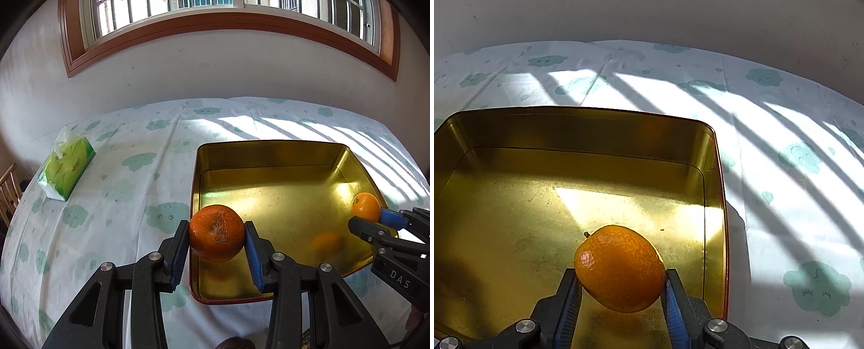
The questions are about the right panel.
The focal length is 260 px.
1. I'm trying to figure out if the surface at (530,225) or the surface at (677,37) is closer to the camera. Which?
the surface at (530,225)
2. Checking: how far is the surface at (640,243) from my camera right now?
108 millimeters
3. I need to know: is the smooth bright orange located at (620,274) nearer the camera than the surface at (561,67) is? (Y/N)
Y
4. Please estimate how far the surface at (789,97) lies from the smooth bright orange located at (620,274).
368 millimeters
5. Let me know the depth of the surface at (755,187).
219 millimeters
6. Check which of the surface at (789,97) and the surface at (529,32) is farther from the camera.
the surface at (529,32)
